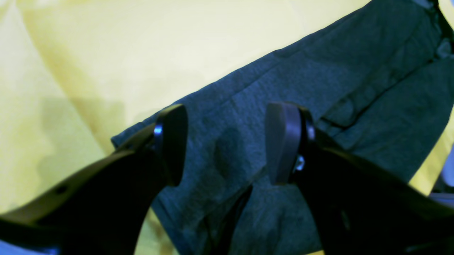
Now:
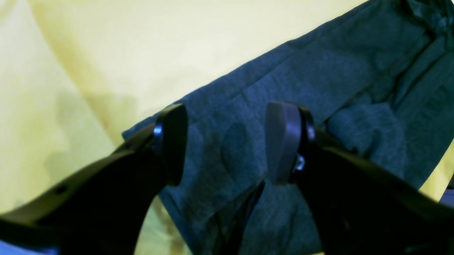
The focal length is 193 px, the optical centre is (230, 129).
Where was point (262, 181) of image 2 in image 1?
[250, 185]
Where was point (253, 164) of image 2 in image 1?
[241, 168]
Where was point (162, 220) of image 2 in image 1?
[151, 224]
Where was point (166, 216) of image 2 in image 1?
[155, 221]
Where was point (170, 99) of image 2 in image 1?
[160, 105]
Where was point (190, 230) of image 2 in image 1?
[179, 234]
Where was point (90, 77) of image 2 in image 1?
[80, 82]
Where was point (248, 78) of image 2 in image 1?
[236, 84]
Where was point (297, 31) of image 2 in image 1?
[283, 40]
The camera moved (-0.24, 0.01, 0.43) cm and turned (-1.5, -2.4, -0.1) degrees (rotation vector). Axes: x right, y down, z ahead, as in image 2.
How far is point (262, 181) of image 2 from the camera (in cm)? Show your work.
Match in image 1: (250, 185)
Lens distortion: small
Without the rotation = (250, 185) rotated by (1.5, 2.4, 0.1) degrees = (258, 180)
Parallax in x = 258 - 262 = -4 px, too small to triangulate
Estimated depth ~ 15.8 cm
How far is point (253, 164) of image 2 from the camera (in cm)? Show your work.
Match in image 1: (241, 168)
Lens distortion: small
Without the rotation = (241, 168) rotated by (1.5, 2.4, 0.1) degrees = (249, 163)
Parallax in x = 249 - 253 = -4 px, too small to triangulate
Estimated depth ~ 15.8 cm
